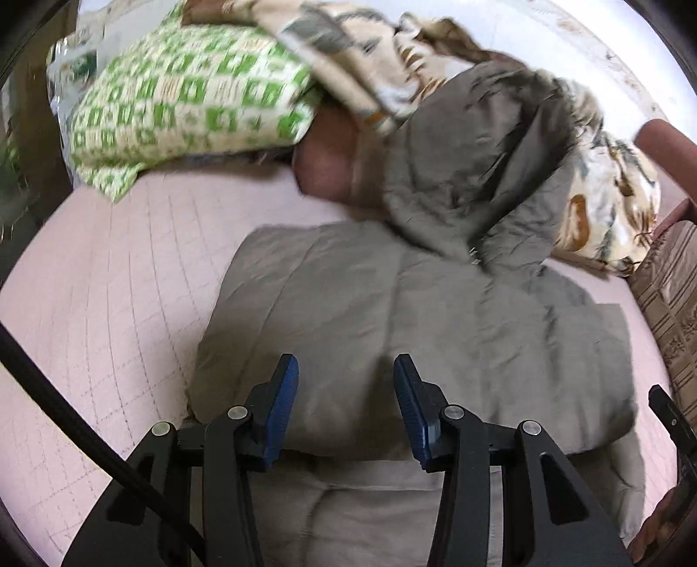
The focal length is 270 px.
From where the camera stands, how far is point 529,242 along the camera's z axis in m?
0.285

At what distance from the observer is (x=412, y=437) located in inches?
3.04

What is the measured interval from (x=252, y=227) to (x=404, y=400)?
0.283m

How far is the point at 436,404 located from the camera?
0.080m

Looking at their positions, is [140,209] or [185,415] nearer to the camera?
[185,415]

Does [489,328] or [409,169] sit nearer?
[489,328]

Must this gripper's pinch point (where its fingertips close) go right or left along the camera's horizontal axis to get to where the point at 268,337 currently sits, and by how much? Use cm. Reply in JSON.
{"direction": "left", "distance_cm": 4.6}

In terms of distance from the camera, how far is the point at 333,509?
0.118 metres

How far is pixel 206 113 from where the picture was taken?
0.234m

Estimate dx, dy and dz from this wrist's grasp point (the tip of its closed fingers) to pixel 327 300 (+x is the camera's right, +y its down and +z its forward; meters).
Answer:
(-0.012, -0.029, 0.039)

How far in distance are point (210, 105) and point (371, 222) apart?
245mm

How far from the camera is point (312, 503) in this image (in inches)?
4.66

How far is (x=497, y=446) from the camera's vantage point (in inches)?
2.44

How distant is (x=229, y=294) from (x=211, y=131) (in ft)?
0.746

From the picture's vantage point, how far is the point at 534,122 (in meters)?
0.220

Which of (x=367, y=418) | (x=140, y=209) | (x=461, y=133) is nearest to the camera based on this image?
(x=367, y=418)

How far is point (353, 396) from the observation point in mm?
126

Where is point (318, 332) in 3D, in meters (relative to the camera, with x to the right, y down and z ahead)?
(-0.017, 0.024, 0.152)

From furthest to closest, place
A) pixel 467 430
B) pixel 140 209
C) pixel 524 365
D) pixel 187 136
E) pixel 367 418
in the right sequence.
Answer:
pixel 140 209 > pixel 187 136 > pixel 524 365 > pixel 367 418 > pixel 467 430

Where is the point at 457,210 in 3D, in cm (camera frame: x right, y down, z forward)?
(14.0, -10.3, 31.3)

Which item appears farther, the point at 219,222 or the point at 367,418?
the point at 219,222

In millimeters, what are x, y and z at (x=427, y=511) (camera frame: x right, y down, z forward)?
(49, 136, 119)

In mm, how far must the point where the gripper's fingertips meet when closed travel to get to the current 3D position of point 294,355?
31

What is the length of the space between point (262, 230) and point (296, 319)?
10.9 cm

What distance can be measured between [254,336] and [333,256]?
3.34 inches

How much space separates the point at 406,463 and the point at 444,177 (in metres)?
0.268

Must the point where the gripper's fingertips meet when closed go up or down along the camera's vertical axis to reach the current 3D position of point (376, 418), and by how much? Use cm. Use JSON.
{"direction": "down", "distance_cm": 2.8}
